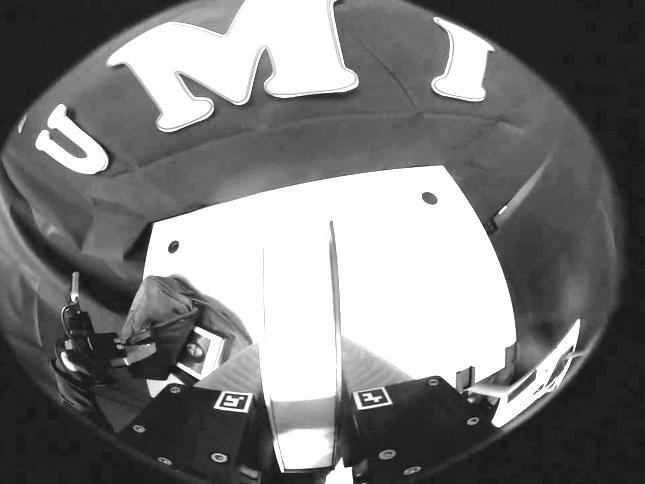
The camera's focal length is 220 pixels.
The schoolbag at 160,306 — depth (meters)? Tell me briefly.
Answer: Roughly 0.382 m.
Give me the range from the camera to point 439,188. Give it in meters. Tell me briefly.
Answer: Point 439,188 sits about 0.597 m away.
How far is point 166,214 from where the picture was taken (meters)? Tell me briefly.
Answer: 0.596 m from the camera.
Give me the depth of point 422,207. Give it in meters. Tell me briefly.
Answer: 0.574 m or so.
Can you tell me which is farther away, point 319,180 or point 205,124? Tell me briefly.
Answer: Point 319,180 lies farther out.
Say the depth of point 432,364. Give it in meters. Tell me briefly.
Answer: Close to 0.388 m.
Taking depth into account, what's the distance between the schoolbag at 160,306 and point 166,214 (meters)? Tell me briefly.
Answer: 0.379 m or so.
